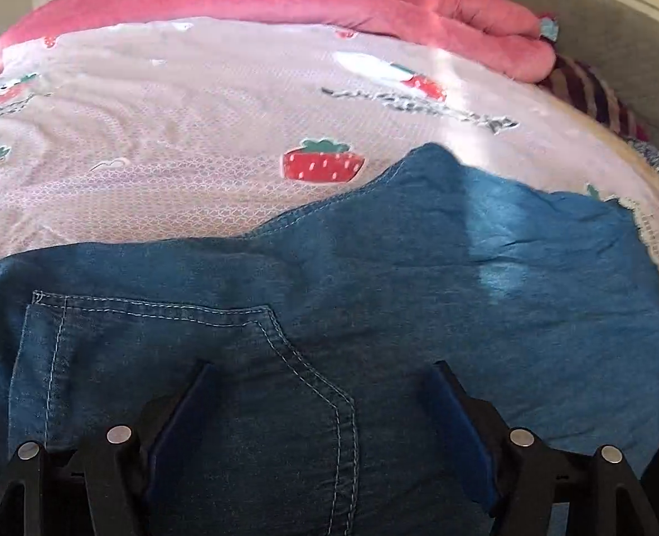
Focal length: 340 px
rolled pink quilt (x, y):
x=319, y=4
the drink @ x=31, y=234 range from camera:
not visible
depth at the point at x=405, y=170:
173 millimetres
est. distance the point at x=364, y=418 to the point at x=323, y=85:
331 millimetres
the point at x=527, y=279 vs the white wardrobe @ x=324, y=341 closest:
white wardrobe not found
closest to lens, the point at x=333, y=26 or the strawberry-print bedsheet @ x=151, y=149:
the strawberry-print bedsheet @ x=151, y=149
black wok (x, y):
black wok not found
